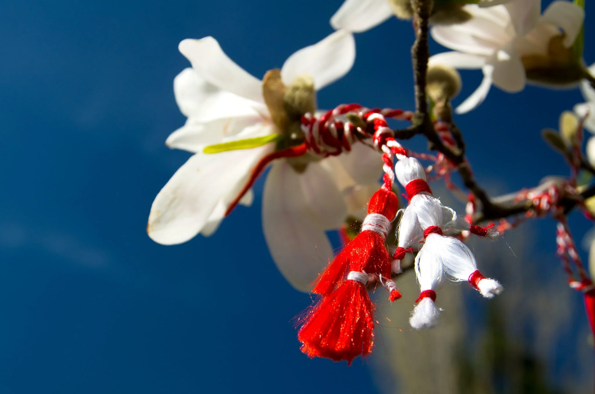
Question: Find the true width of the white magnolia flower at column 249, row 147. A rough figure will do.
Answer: Close to 9 centimeters.

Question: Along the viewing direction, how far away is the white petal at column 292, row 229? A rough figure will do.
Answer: Its depth is about 23 centimeters.

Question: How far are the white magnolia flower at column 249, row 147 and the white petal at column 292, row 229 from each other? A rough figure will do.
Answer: Just about 3 centimeters.

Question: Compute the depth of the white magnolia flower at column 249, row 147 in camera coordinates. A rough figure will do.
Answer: Depth: 21 centimeters.

